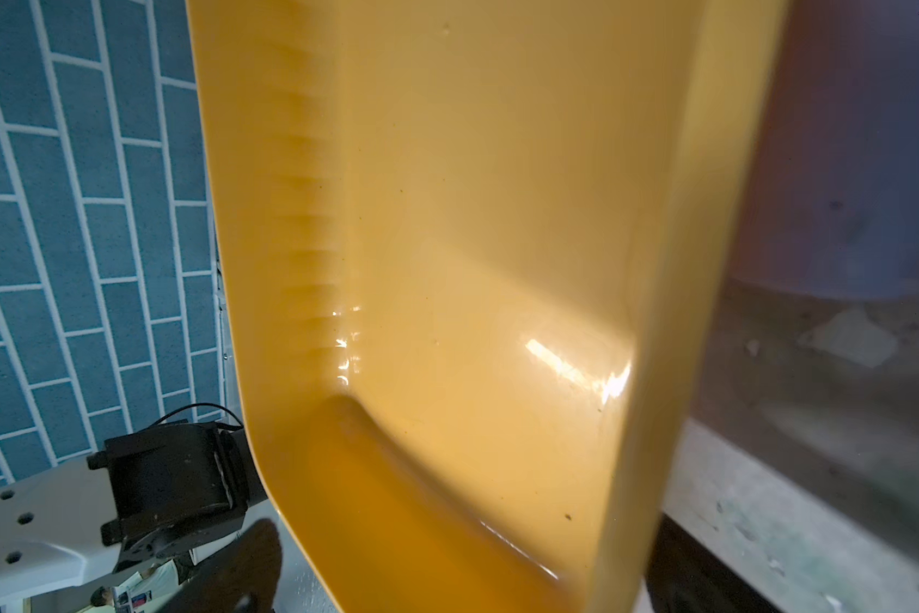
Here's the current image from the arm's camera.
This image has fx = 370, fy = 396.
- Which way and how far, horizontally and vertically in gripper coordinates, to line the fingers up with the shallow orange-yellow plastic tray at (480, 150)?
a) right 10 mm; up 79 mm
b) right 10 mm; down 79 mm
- a)
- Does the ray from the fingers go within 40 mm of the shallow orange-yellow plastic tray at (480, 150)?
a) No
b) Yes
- a)
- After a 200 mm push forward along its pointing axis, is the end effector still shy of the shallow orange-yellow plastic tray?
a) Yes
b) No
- b)
